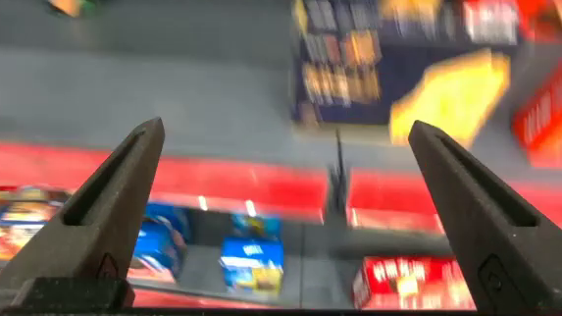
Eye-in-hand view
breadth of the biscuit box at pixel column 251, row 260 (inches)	4
